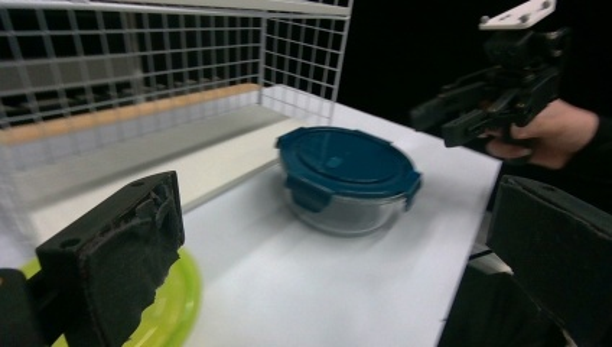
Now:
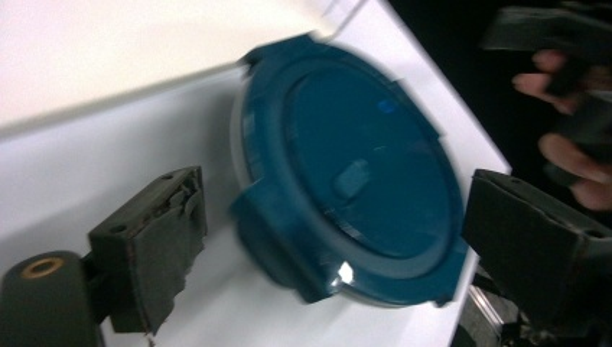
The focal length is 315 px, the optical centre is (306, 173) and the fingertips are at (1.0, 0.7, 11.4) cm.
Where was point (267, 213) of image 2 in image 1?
[296, 176]
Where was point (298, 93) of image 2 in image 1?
[301, 145]
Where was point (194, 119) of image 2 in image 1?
[265, 187]
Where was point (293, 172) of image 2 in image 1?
[305, 165]
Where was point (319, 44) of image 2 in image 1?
[308, 129]
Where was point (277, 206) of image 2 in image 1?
[300, 174]
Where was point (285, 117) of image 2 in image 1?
[297, 153]
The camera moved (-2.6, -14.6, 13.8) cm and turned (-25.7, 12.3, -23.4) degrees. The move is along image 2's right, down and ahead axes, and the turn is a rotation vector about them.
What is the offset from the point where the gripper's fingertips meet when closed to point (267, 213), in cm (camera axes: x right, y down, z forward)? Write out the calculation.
Same point in image 1: (296, 176)
Lens distortion: small
Without the rotation = (296, 176) rotated by (25.7, -12.3, 23.4) degrees = (254, 6)
Disparity in y = 6 - 213 = -207 px
Pixels from centre = 6 - 173 = -167 px
Depth = (focal length · move down - pixels from centre · move ahead) / disparity = (315 · (-14.6) - (-167) · 13.8) / (-207) = (-4599 - (-2304.6)) / (-207) = -2294.4 / (-207) = 11.1 cm
Right of the camera = (x - centre x) · depth / focal length = (267 - 306) · 11.1 / 315 = -1.4 cm
Down from the camera = (y - centre y) · depth / focal length = (213 - 173) · 11.1 / 315 = 1.4 cm
From the fingertips = (right, down, depth) - fingertips = (-1.4, 1.4, 11.1) - (1.0, 0.7, 11.4) = (-2.4, 0.7, -0.3) cm
If I closed now, would that point be between the fingertips? maybe
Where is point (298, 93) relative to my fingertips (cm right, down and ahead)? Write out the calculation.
Same point in image 1: (301, 145)
Lens distortion: small
Without the rotation = (301, 145) rotated by (25.7, -12.3, 23.4) degrees = (273, -28)
Disparity in y = -28 - 93 = -121 px
Pixels from centre = -28 - 173 = -201 px
Depth = (focal length · move down - pixels from centre · move ahead) / disparity = (315 · (-14.6) - (-201) · 13.8) / (-121) = (-4599 - (-2773.8)) / (-121) = -1825.2 / (-121) = 15.1 cm
Right of the camera = (x - centre x) · depth / focal length = (298 - 306) · 15.1 / 315 = -0.4 cm
Down from the camera = (y - centre y) · depth / focal length = (93 - 173) · 15.1 / 315 = -3.8 cm
From the fingertips = (right, down, depth) - fingertips = (-0.4, -3.8, 15.1) - (1.0, 0.7, 11.4) = (-1.4, -4.5, 3.7) cm
If I closed now, would that point be between the fingertips? no
